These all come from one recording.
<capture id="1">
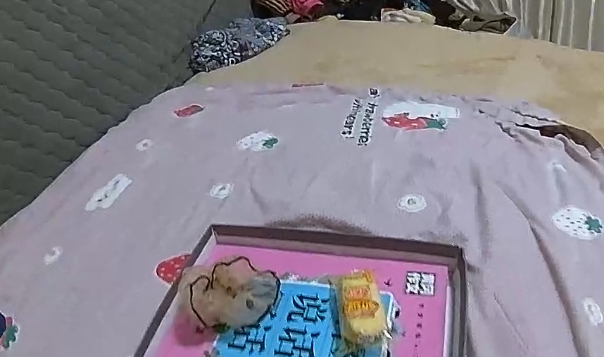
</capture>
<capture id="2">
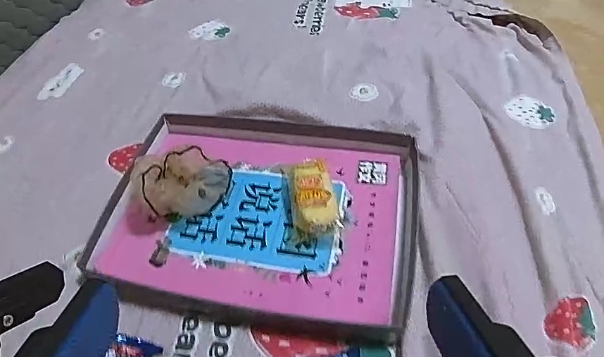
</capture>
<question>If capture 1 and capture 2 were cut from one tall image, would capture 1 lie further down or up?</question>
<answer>Up</answer>
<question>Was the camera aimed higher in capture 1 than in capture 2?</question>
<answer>Yes</answer>
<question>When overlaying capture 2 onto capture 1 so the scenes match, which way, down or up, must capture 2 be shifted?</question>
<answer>Down</answer>
